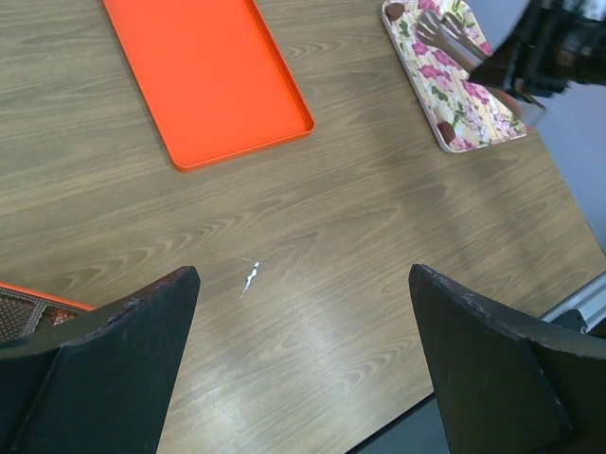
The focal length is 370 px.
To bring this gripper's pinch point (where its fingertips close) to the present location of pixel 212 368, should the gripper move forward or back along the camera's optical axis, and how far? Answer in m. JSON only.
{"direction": "forward", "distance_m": 0.253}

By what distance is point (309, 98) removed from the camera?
543 millimetres

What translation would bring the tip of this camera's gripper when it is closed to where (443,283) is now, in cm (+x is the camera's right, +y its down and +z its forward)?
(4.6, -0.1, -3.2)

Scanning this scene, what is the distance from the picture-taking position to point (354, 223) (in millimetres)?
511

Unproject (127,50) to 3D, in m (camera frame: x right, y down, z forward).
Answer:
(-0.227, -0.228, 0.466)

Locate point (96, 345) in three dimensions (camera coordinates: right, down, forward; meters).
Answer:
(-0.045, 0.025, 0.078)

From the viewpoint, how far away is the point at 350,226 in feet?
1.667

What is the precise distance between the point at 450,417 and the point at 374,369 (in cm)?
37.7

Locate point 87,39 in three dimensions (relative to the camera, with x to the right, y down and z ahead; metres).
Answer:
(-0.271, -0.236, 0.454)

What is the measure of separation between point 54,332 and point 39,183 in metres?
0.395

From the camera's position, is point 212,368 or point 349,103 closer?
point 212,368

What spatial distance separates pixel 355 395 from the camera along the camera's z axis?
447 mm

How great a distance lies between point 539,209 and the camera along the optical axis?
647 millimetres

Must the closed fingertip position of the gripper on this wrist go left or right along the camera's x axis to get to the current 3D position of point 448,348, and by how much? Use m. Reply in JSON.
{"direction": "right", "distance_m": 0.044}

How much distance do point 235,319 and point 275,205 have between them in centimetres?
15.0

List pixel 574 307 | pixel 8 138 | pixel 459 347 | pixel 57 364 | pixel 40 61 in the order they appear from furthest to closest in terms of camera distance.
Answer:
pixel 574 307 > pixel 40 61 > pixel 8 138 > pixel 459 347 > pixel 57 364

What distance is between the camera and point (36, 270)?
371 mm

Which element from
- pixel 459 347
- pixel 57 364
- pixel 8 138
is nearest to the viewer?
pixel 57 364

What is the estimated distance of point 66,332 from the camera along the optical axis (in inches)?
3.19

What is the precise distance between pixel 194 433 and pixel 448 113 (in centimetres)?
59.4

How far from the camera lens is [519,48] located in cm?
41.4

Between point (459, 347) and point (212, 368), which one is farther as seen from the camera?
point (212, 368)

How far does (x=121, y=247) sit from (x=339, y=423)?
0.320 meters

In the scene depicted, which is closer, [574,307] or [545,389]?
[545,389]

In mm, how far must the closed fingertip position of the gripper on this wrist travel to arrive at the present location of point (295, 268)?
317

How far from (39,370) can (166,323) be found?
0.179ft

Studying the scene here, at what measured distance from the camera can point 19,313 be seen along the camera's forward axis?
0.342m
